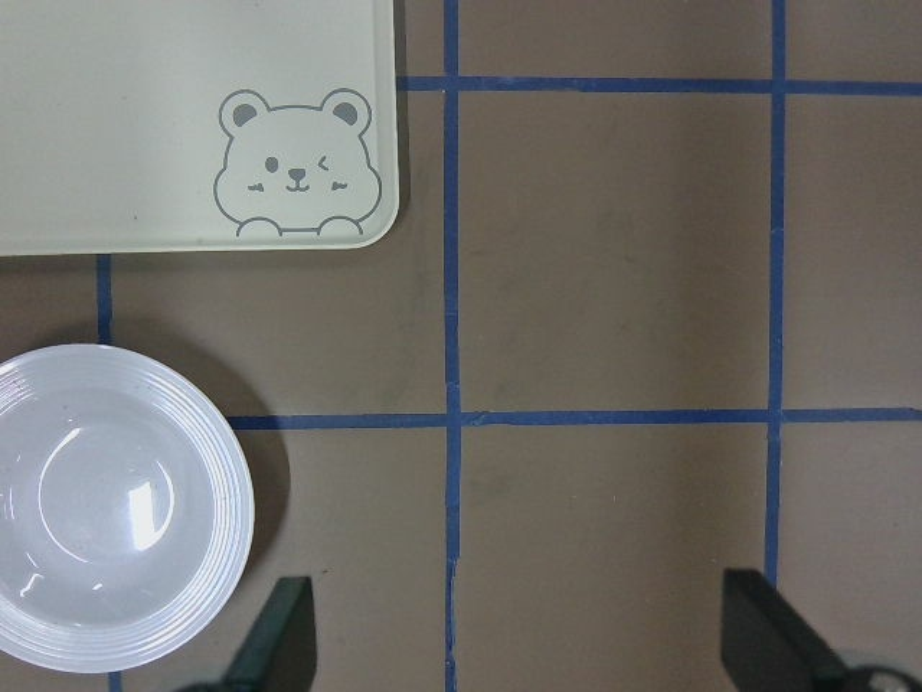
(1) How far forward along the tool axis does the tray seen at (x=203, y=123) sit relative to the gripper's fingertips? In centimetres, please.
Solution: Approx. 32.5 centimetres.
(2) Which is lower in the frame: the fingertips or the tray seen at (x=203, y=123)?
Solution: The fingertips.
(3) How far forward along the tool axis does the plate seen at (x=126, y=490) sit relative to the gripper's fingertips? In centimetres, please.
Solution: Approx. 30.4 centimetres.
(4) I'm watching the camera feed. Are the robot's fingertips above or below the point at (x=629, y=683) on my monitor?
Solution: Above.
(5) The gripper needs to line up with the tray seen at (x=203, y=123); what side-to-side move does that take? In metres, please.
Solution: Left: 0.193 metres.
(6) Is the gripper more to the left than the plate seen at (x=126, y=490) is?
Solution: No.
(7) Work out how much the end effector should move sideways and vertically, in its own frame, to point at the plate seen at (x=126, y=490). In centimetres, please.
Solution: Left: 25.1 centimetres, down: 7.9 centimetres.
